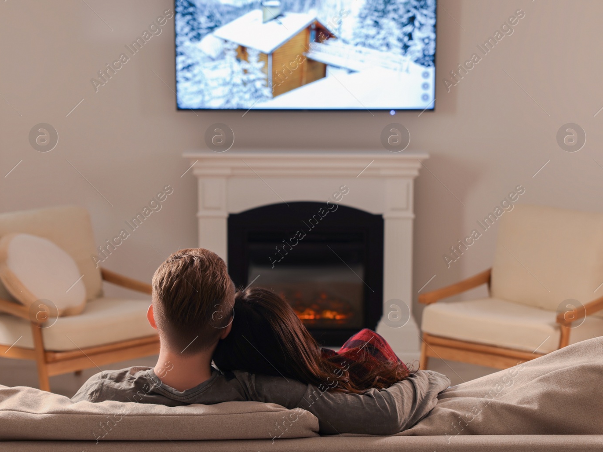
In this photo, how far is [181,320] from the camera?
3.74 ft

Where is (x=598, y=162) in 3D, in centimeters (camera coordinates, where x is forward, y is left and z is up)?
(367, -173, 37)

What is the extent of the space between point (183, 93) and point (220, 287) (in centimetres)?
275

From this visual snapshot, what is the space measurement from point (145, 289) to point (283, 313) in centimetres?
204

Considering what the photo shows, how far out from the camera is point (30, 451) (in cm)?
94

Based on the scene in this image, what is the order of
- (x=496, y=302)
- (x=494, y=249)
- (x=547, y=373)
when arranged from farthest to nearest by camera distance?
1. (x=494, y=249)
2. (x=496, y=302)
3. (x=547, y=373)

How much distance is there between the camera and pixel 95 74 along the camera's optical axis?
12.2ft

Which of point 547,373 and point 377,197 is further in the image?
point 377,197

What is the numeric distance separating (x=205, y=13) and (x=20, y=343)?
2032 millimetres

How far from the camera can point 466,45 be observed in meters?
3.65

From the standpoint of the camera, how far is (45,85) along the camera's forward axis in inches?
146

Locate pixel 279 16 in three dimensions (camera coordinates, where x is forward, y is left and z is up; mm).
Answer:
(3581, 127, 1184)

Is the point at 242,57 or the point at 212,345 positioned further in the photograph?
the point at 242,57

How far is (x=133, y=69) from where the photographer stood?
3.73m

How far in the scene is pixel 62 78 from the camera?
3.71 metres

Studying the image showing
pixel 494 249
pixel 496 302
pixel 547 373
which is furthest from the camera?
pixel 494 249

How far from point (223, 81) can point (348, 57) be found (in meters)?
0.73

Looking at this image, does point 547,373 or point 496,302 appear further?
point 496,302

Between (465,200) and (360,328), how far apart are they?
992 mm

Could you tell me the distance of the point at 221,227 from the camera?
142 inches

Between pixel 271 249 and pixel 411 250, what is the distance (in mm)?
798

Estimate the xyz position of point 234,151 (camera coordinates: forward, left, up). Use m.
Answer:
(3.61, 0.38, 0.42)

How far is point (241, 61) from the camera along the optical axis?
362cm
